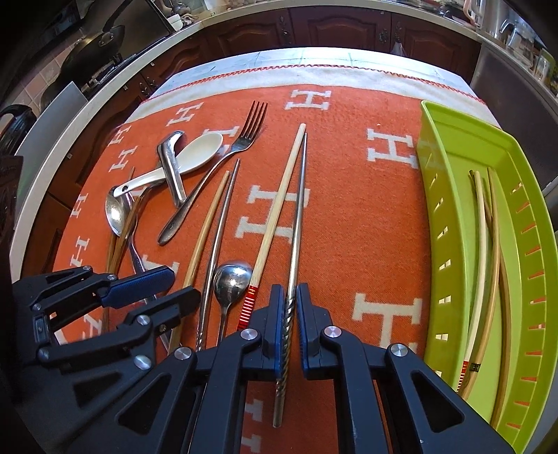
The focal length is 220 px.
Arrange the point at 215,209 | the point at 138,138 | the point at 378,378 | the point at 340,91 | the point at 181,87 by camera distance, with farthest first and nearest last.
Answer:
1. the point at 181,87
2. the point at 138,138
3. the point at 340,91
4. the point at 215,209
5. the point at 378,378

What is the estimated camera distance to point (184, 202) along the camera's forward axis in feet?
0.547

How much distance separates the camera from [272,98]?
0.211 m

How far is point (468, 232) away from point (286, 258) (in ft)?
0.460

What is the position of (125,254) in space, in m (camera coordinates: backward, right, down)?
(-0.161, -0.156, 0.014)

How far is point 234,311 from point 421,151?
187mm

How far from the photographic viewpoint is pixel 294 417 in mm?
97

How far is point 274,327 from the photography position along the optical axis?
3.27 inches

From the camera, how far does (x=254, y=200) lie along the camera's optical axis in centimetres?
15.8

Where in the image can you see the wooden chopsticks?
(495, 280)

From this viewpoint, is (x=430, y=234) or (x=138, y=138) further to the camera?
(x=138, y=138)

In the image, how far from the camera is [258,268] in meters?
0.134

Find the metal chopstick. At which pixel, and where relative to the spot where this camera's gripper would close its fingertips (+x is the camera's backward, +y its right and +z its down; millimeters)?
(296, 223), offset (-15, 5, -47)

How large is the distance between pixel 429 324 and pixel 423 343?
0.013 metres

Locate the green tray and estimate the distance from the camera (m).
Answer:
(450, 195), 0.092 m

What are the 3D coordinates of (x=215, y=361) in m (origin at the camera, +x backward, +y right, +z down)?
(-0.062, -0.025, 0.042)

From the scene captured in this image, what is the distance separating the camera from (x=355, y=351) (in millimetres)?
68

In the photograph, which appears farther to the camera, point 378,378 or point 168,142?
point 168,142

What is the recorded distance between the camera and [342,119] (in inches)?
7.07

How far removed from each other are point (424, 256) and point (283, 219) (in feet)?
0.328
